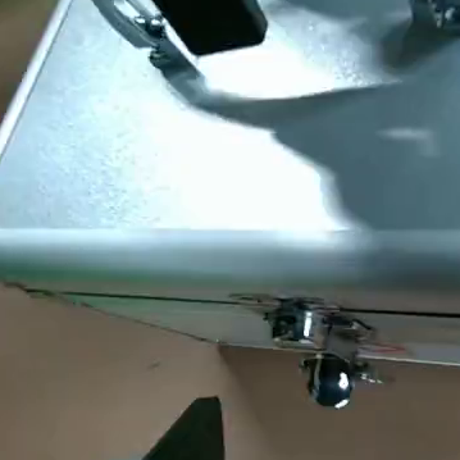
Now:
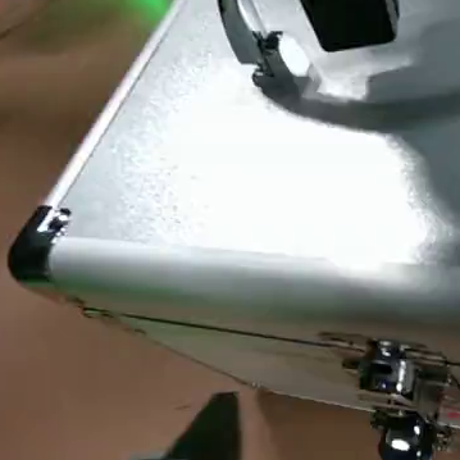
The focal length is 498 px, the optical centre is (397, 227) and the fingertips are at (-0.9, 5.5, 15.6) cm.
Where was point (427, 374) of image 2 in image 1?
[332, 321]
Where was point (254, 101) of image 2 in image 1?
[154, 83]
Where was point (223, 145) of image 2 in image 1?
[129, 130]
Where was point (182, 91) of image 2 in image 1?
[87, 76]
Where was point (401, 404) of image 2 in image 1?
[312, 348]
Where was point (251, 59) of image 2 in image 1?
[144, 42]
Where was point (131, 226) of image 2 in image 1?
[51, 213]
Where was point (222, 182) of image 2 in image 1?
[131, 165]
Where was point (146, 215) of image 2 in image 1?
[65, 203]
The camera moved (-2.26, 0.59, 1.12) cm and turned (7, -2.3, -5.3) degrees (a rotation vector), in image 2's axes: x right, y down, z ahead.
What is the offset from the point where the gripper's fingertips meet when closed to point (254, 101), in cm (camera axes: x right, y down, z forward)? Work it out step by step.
Same point in image 1: (154, 83)
Lens distortion: small
Without the rotation = (154, 83) rotated by (-7, 2.3, 5.3) degrees = (196, 129)
Shift in x = 196 − 254 = -58 px
Pixels from centre = 196 − 397 = -201 px
Depth = (focal length × move right − pixels from centre × move ahead) ÷ shift = (498 × (-2.26) − (-201) × 1.12) ÷ (-58) = (-1125.48 − (-225.12)) ÷ (-58) = -900.36 ÷ (-58) = 15.5 cm
Right of the camera = (x − centre x) × depth ÷ focal length = (254 − 397) × 15.5 ÷ 498 = -4.5 cm
Down from the camera = (y − centre y) × depth ÷ focal length = (101 − 227) × 15.5 ÷ 498 = -3.9 cm
Offset = (right, down, depth) − fingertips = (-4.5, -3.9, 15.5) − (-0.9, 5.5, 15.6) = (-3.6, -9.4, -0.1) cm
Between the fingers? no
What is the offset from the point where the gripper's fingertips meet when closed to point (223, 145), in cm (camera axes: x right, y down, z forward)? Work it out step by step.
Same point in image 1: (129, 130)
Lens distortion: small
Without the rotation = (129, 130) rotated by (-7, 2.3, 5.3) degrees = (166, 171)
Shift in x = 166 − 223 = -57 px
Pixels from centre = 166 − 397 = -231 px
Depth = (focal length × move right − pixels from centre × move ahead) ÷ shift = (498 × (-2.26) − (-231) × 1.12) ÷ (-57) = (-1125.48 − (-258.72)) ÷ (-57) = -866.76 ÷ (-57) = 15.2 cm
Right of the camera = (x − centre x) × depth ÷ focal length = (223 − 397) × 15.2 ÷ 498 = -5.3 cm
Down from the camera = (y − centre y) × depth ÷ focal length = (145 − 227) × 15.2 ÷ 498 = -2.5 cm
Offset = (right, down, depth) − fingertips = (-5.3, -2.5, 15.2) − (-0.9, 5.5, 15.6) = (-4.4, -8.0, -0.4) cm
Between the fingers? no
